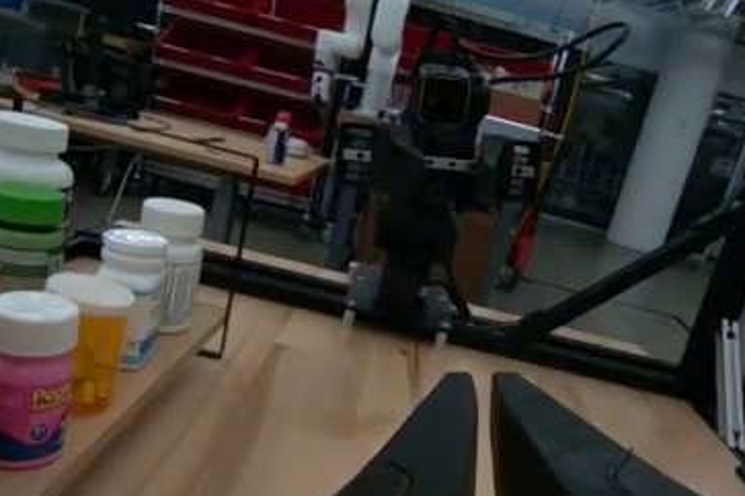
Q1. How far ahead of your fingertips is the pink bottle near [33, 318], counting only the way the gripper faces?
A1. 17.5 cm

Q2. How far across, left or right, is the pink bottle from the jaws?
A2. left by 18.6 cm

